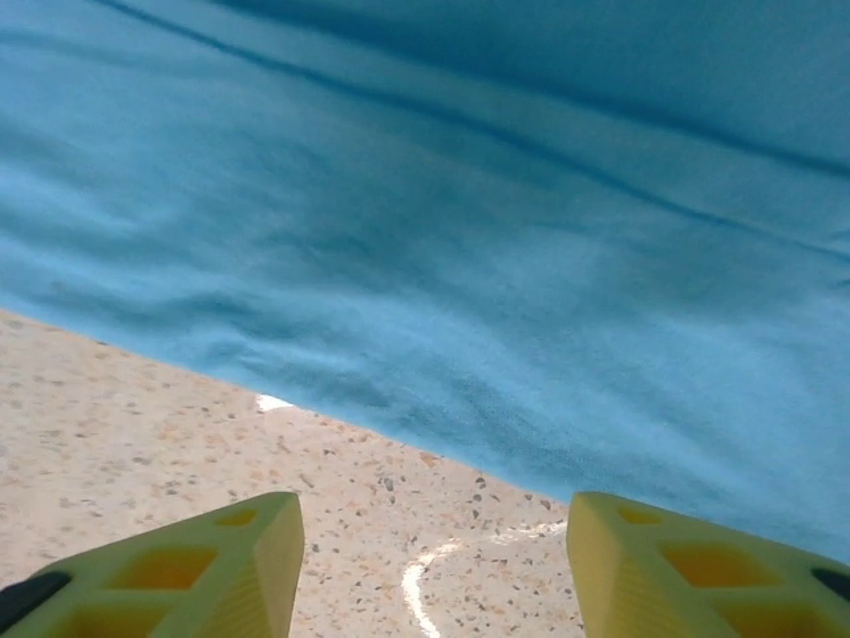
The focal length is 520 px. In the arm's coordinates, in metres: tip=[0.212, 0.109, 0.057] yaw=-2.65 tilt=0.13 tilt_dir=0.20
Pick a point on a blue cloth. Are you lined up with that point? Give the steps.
Blue cloth: at (533, 239)
Where the gripper would land: (457, 375)
Gap right in the image ≈ 0.017 m
Gap up in the image ≈ 0.038 m
Image right, in the arm's axes = (cos(yaw), sin(yaw)) = (cos(-2.65), sin(-2.65)) = (-0.882, -0.472)
Image up, in the arm's axes = (-sin(yaw), cos(yaw)) = (0.472, -0.882)
Move = gap right * image right + gap up * image up = 0.017 * (-0.882, -0.472) + 0.038 * (0.472, -0.882) = (0.003, -0.042) m
New position = tip + move = (0.212, 0.109) + (0.003, -0.042) = (0.215, 0.067) m
Distance to move = sqrt(0.003^2 + (-0.042)^2) = 0.042 m
Lined up (within 0.02 m)? 0.042 >= 0.02, so no
